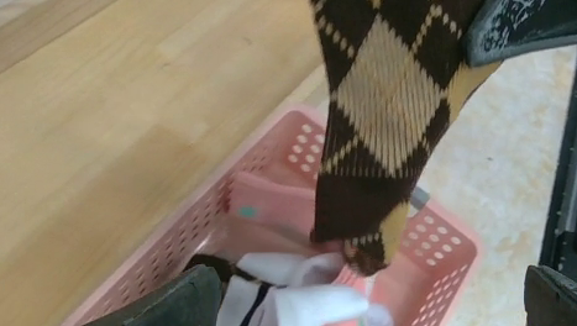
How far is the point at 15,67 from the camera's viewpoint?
1.706 ft

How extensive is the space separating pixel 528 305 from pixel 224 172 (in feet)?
1.010

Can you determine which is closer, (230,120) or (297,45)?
(230,120)

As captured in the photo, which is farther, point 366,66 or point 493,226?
point 493,226

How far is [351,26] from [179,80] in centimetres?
39.1

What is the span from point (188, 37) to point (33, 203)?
0.225 meters

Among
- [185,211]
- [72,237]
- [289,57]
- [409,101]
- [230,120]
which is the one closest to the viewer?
[409,101]

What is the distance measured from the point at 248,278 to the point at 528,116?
1.377ft

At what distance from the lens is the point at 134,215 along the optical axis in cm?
47.1

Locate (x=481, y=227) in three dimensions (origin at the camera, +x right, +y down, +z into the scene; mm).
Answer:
(205, 68, 542)

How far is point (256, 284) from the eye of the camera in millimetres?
429

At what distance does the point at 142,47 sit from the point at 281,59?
0.137m

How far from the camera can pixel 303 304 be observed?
0.334m

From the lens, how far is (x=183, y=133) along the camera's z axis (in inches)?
20.48

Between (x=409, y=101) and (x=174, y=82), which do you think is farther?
(x=174, y=82)

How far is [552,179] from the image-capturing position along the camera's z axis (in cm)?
59.9

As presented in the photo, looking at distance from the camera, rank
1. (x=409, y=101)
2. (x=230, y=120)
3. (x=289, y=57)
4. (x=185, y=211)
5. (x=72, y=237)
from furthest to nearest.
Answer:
(x=289, y=57)
(x=230, y=120)
(x=72, y=237)
(x=185, y=211)
(x=409, y=101)

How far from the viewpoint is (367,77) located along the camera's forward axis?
17.8 cm

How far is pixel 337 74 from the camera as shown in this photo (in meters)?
0.184

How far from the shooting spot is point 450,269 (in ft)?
1.507

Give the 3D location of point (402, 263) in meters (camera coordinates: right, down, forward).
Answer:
(0.109, 0.096, 0.496)

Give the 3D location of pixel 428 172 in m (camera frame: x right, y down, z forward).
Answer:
(0.151, 0.010, 0.564)

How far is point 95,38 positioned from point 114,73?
4.4 centimetres
